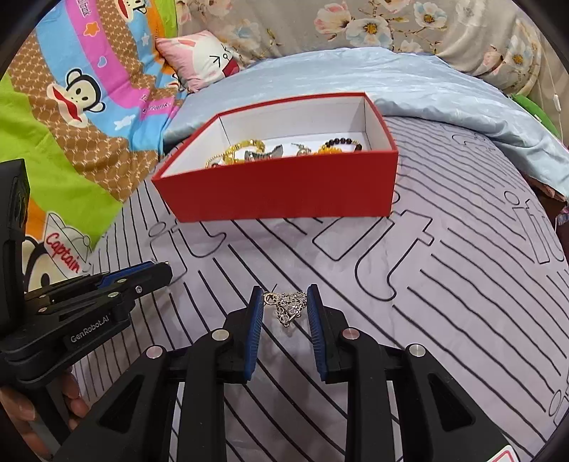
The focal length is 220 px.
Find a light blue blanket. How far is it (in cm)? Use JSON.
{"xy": [355, 78], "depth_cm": 40.9}
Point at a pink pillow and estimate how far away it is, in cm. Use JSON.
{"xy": [203, 58], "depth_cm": 65.8}
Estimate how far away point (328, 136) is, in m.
0.29
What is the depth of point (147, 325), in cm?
16.4
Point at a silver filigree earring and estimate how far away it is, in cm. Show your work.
Location: (288, 304)
Edge pixels: (285, 292), (286, 327)
Span in pixels = sqrt((286 - 285)^2 + (327 - 292)^2) = 35 px
True span: about 2.5 cm
Depth = focal length * true span / span in pixels = 220 * 2.5 / 35 = 15.7 cm
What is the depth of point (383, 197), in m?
0.17
